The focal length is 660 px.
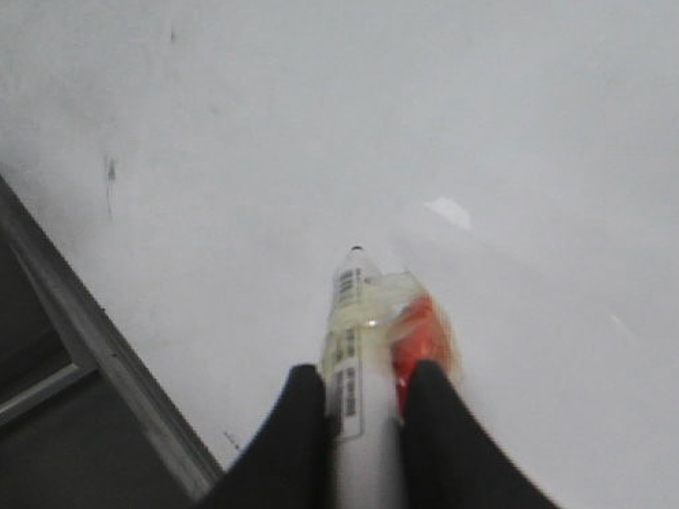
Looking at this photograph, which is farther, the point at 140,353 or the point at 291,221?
the point at 140,353

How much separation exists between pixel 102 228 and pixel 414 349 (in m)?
0.259

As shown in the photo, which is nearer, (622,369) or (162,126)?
(622,369)

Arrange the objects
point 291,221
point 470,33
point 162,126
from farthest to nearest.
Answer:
point 162,126
point 291,221
point 470,33

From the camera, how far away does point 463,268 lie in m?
0.221

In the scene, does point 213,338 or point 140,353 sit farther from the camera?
point 140,353

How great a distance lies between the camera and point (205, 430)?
11.12 inches

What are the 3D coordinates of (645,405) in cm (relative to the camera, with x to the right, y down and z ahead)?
(8.5, 4.2, 18.3)

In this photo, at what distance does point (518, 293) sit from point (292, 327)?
0.093 m

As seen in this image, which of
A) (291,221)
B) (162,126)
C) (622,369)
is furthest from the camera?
(162,126)

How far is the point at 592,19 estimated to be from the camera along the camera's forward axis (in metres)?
0.202

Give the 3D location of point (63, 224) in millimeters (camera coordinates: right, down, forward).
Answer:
(-146, -16, 363)

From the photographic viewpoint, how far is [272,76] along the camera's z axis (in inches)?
11.11

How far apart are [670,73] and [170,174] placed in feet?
0.708

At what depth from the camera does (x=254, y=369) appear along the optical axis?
0.271m

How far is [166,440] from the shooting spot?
0.950ft

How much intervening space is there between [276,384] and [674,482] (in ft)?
0.471

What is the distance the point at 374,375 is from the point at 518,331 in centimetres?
11.1

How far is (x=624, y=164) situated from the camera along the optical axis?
192 mm

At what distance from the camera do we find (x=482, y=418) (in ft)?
0.696

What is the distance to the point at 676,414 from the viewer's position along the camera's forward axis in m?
0.178

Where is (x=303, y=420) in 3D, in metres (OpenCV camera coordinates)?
(-0.005, 0.023, 0.092)

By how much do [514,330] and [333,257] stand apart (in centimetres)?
7.7
